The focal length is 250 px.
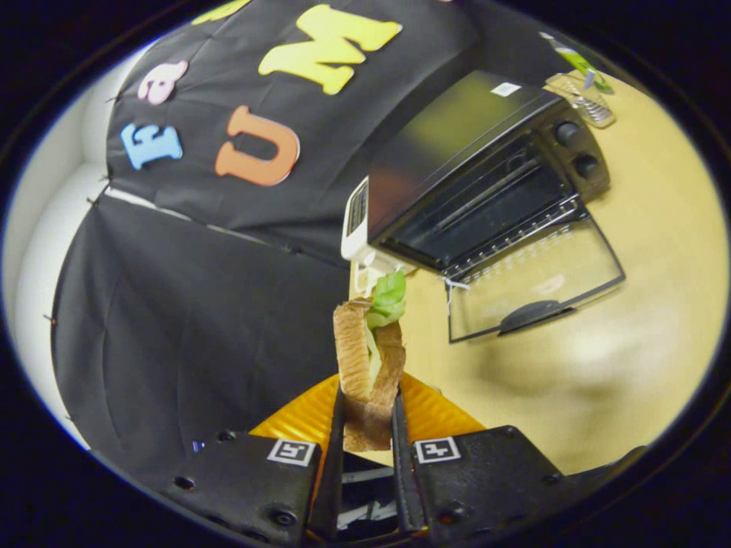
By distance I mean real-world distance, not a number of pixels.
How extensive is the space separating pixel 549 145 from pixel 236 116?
813 mm

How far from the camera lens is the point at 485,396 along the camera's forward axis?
282 millimetres

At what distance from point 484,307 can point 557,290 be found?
0.13 meters

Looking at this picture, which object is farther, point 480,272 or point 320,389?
point 480,272

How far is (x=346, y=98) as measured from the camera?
505 mm

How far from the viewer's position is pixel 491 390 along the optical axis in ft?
0.92

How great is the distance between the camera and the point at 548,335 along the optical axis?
0.807 ft

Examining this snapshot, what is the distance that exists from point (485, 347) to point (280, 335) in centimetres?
77.7

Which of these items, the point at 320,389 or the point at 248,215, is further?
the point at 248,215

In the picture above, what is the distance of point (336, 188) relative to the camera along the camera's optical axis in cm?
75.8

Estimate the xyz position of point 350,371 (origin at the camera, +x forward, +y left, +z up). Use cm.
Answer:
(11.3, 0.8, -5.5)

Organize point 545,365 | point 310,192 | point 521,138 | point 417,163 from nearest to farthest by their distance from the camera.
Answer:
point 521,138 → point 545,365 → point 417,163 → point 310,192

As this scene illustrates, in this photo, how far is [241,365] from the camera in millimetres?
770

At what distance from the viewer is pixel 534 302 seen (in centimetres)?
28.1

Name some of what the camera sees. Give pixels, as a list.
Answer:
- plain white wall (38,251)

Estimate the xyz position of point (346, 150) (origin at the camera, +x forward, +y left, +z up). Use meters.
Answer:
(0.648, 0.060, 0.427)

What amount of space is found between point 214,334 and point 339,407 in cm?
88.1

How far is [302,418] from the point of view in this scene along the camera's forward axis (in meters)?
0.09
